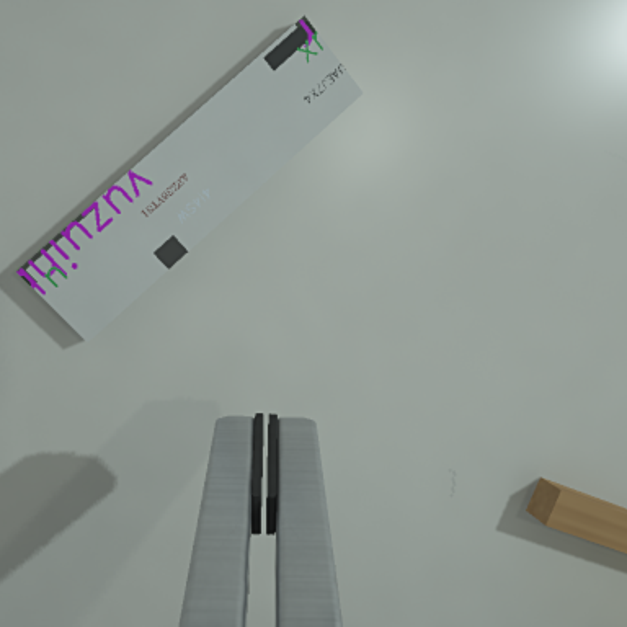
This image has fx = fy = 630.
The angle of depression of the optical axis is 73 deg.
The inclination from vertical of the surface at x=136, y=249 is 90 deg.
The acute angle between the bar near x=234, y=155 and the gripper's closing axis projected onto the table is 43 deg.
